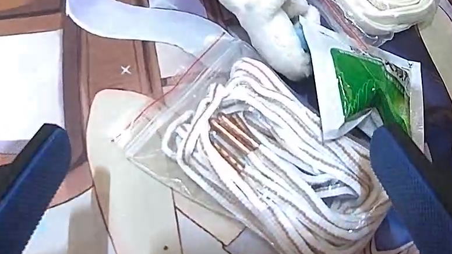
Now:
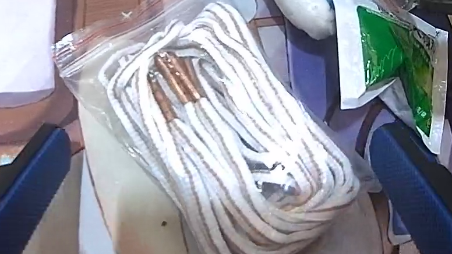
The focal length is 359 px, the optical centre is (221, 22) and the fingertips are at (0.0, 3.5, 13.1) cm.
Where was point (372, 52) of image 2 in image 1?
[347, 88]
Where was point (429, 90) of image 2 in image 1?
[406, 117]
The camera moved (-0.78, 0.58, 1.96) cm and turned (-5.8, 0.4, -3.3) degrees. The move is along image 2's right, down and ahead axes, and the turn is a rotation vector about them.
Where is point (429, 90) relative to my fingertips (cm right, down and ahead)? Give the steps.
In image 1: (406, 117)
Lens distortion: too large to triangulate
Depth ≈ 14.6 cm
Right of the camera ≈ 9.8 cm
Down from the camera ≈ 3.2 cm
From the fingertips = (right, down, depth) - fingertips = (9.8, 3.2, 14.6) - (0.0, 3.5, 13.1) = (9.8, -0.3, 1.5) cm
Would the fingertips close on that exact spot? no
